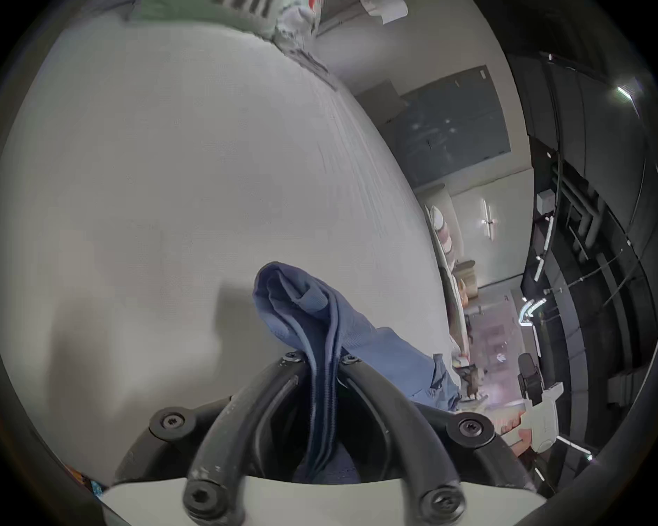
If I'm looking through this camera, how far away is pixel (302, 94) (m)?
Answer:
Approximately 0.31m.
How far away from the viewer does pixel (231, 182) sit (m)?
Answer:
Approximately 0.14m.
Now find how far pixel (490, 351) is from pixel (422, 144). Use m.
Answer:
Approximately 6.94m.
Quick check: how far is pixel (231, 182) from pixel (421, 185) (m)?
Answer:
Approximately 3.42m.
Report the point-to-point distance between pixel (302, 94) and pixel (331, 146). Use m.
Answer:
Approximately 0.14m.
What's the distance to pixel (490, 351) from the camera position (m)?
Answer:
Approximately 4.97m.
